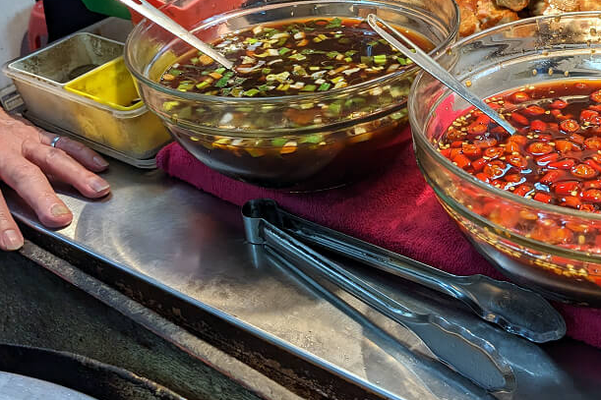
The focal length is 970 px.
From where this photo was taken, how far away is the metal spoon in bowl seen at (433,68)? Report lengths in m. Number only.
0.709
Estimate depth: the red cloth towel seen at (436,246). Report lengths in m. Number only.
0.740
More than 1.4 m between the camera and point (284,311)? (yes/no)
No
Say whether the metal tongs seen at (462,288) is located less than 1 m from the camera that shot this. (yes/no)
Yes
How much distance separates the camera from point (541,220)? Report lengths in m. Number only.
0.605
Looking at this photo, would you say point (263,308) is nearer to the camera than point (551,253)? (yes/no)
No
